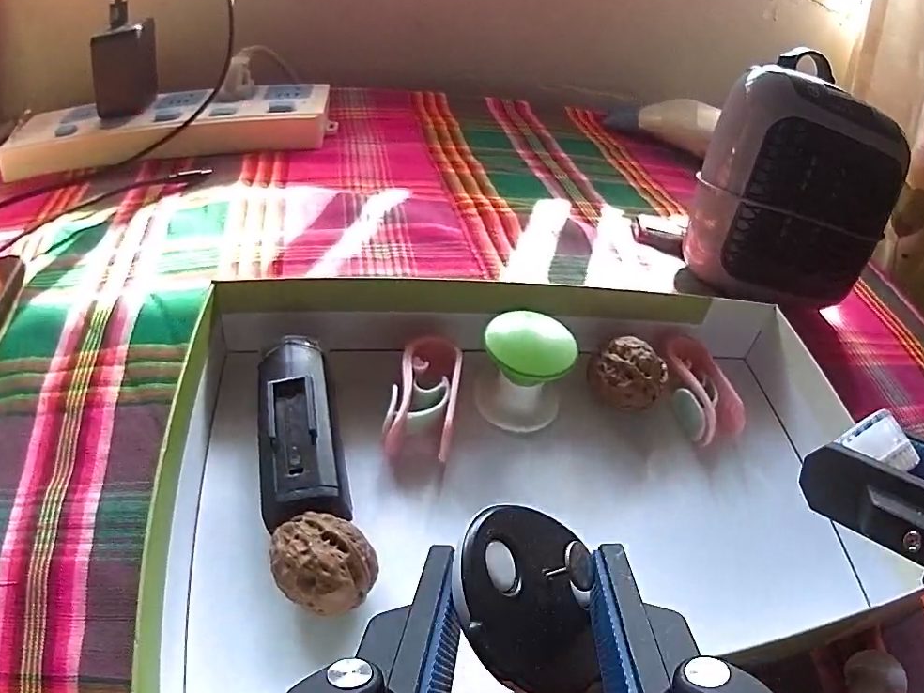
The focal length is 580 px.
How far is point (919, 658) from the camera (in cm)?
17.8
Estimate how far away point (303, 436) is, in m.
0.16
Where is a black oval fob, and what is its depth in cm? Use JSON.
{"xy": [527, 626], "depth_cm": 10.3}
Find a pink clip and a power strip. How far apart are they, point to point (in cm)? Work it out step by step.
Pink clip: at (423, 397), depth: about 19.3 cm
Power strip: at (282, 117), depth: about 31.1 cm
Offset in the image plane: about 21.9 cm
Depth offset = 31.1 - 19.3 = 11.8 cm
Distance = sqrt(offset in the image plane^2 + depth offset^2) = sqrt(21.9^2 + 11.8^2) = 24.9 cm
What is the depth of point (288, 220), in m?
0.27
